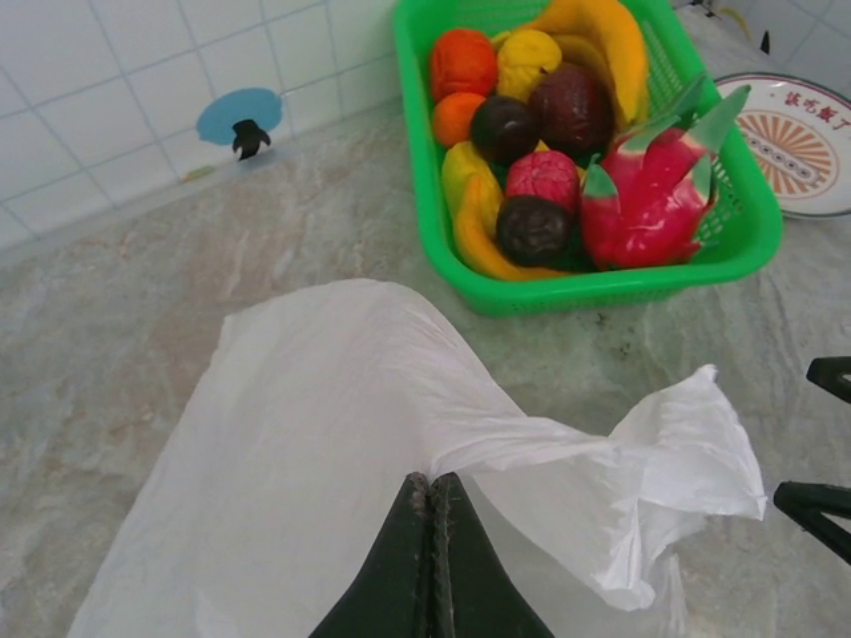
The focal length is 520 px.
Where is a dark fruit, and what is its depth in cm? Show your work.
Position in the image: (507, 126)
Edges: (479, 106), (526, 153)
Size in the image = √((526 − 479)² + (153 − 106)²) = 66 px
Real size ≈ 5.8 cm
Distance from the camera = focal length × real size / size in the image = 520 × 5.8 / 66 = 45.7 cm
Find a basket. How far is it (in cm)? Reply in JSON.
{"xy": [739, 233], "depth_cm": 39.1}
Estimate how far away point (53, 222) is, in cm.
51.9
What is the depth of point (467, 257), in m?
0.42
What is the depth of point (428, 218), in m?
0.38
